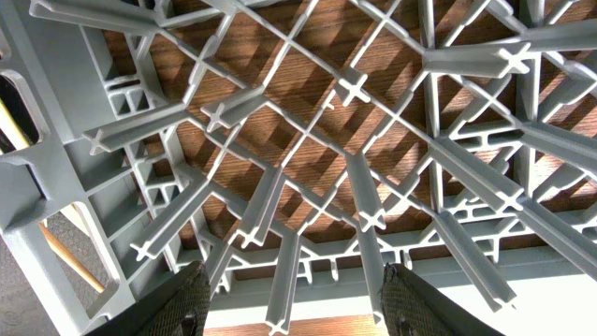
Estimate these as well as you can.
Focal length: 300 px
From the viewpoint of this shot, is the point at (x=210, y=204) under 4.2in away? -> No.
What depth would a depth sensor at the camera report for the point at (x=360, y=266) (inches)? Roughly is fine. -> 9in.
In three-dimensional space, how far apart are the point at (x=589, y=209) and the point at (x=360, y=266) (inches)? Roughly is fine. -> 6in.
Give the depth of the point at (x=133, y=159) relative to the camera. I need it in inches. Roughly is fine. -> 8in.
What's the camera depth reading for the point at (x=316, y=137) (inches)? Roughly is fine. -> 8in.
